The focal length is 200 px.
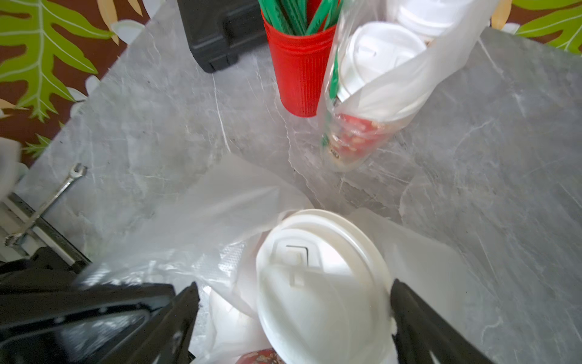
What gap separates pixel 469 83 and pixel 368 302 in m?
0.44

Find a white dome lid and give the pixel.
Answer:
(321, 277)

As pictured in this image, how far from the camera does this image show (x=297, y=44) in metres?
0.23

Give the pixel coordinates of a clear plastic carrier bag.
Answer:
(220,220)

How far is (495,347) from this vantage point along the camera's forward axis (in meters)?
0.27

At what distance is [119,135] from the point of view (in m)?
0.41

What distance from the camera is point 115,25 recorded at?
1.558 ft

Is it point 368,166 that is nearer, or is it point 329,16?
point 329,16

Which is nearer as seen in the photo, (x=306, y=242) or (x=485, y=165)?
(x=306, y=242)

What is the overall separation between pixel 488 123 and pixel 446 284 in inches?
10.01

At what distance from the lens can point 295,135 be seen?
14.42 inches

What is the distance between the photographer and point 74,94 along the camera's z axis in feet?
1.54

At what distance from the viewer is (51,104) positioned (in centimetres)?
44.2

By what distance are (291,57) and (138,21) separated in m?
0.52

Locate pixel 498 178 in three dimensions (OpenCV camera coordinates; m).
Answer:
(0.323, -0.004, 0.315)

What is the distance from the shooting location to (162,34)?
457 millimetres

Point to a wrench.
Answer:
[53, 195]

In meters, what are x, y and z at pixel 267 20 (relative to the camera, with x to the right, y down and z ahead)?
(-0.026, -0.176, 0.239)

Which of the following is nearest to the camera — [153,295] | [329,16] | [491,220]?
[153,295]

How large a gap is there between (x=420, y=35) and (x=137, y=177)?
46.4 centimetres
